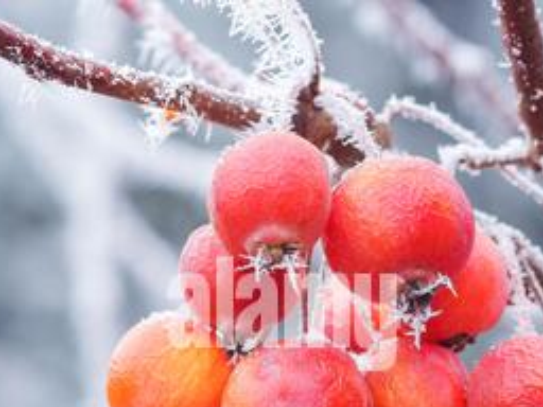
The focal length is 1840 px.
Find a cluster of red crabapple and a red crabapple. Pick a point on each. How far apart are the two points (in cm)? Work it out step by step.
Cluster of red crabapple: at (384, 361), depth ≈ 28.0 cm
Red crabapple: at (401, 227), depth ≈ 26.4 cm
Difference across the image ≈ 1.9 cm
Depth difference = 28.0 − 26.4 = 1.6 cm
Total distance = √(difference across the image² + depth difference²) = √(1.9² + 1.6²) = 2.5 cm
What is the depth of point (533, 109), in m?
0.308
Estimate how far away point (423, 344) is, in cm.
28.3
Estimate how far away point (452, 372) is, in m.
0.281
